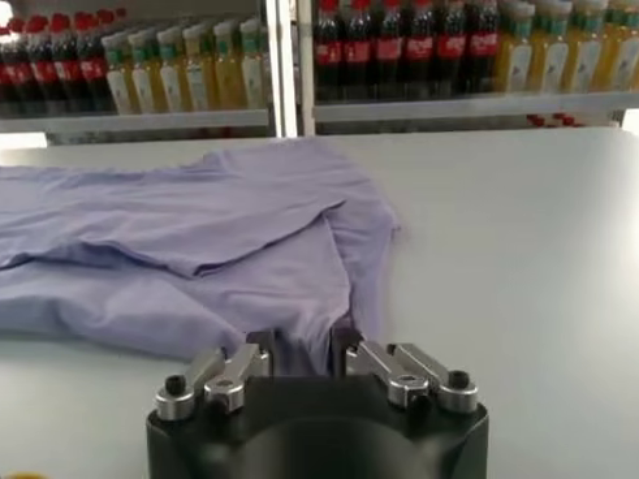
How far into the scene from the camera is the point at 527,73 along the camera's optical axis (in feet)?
3.281

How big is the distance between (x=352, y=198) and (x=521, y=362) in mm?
210

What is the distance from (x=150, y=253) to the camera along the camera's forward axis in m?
0.304

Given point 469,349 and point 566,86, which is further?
point 566,86

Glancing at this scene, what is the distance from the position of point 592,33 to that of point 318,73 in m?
0.595

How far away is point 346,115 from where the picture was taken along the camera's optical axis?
1.053 meters

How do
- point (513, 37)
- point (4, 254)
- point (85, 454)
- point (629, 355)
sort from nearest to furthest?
1. point (85, 454)
2. point (629, 355)
3. point (4, 254)
4. point (513, 37)

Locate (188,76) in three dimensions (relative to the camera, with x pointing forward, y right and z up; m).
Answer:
(1.056, -0.332, 0.412)

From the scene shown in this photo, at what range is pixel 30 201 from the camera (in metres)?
0.435

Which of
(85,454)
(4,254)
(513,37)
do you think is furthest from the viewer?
(513,37)

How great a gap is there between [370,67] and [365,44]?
5.3cm

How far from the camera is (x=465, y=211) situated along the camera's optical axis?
0.376 m

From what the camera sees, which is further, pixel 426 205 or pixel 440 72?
pixel 440 72

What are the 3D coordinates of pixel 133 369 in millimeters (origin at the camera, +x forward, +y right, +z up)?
(230, -104, -72)

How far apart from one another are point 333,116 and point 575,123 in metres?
0.665

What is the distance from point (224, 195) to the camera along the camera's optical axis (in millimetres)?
418

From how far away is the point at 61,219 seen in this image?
37.7 centimetres

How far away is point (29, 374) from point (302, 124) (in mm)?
914

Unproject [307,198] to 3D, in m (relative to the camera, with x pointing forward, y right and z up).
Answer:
(0.402, -0.012, 0.039)

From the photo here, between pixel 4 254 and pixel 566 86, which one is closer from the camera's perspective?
pixel 4 254

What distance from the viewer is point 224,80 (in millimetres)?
1062

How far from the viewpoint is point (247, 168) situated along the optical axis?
18.96 inches

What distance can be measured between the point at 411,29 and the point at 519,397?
95.4 cm
